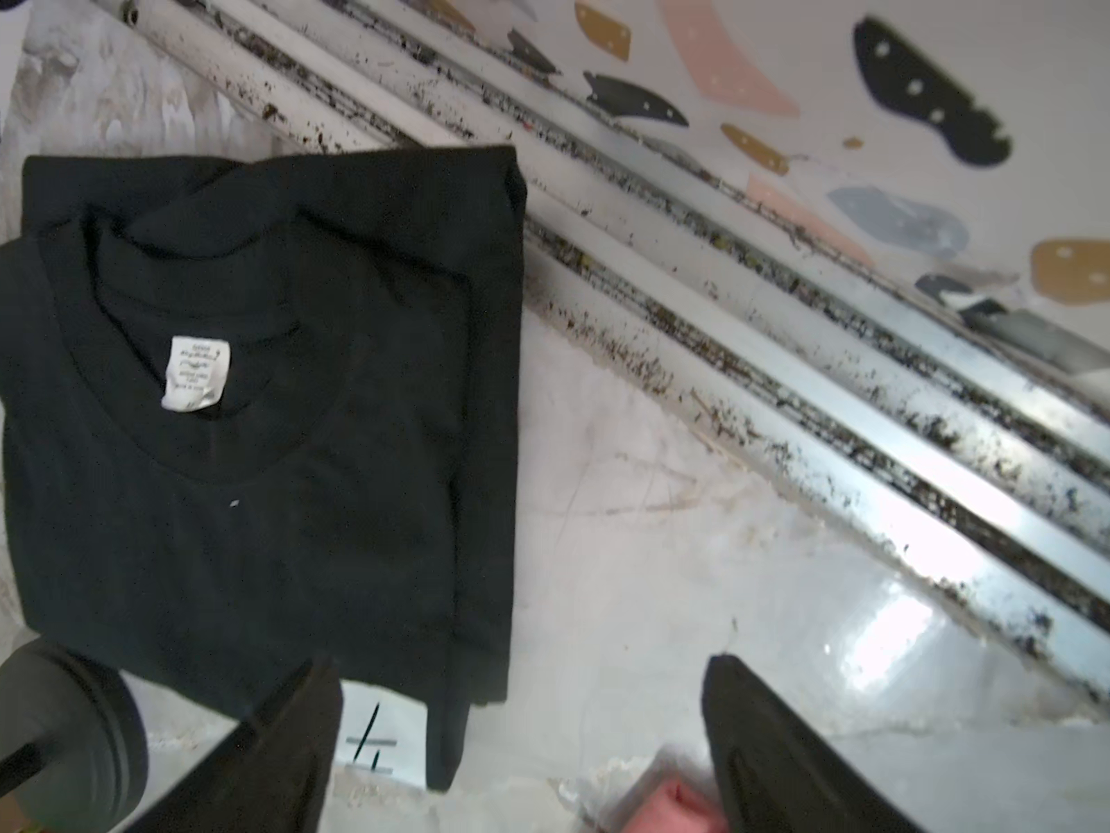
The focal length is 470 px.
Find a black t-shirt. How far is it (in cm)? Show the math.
Location: (272, 505)
Edge pixels: (231, 717), (242, 162)
Size in pixels = √((242 - 231)² + (717 - 162)²) = 555 px
Physical size ≈ 21.9 cm
Depth = focal length · physical size / size in pixels = 470 · 21.9 / 555 = 18.5 cm
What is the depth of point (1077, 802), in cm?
14.1
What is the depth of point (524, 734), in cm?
19.5
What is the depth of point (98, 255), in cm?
20.9
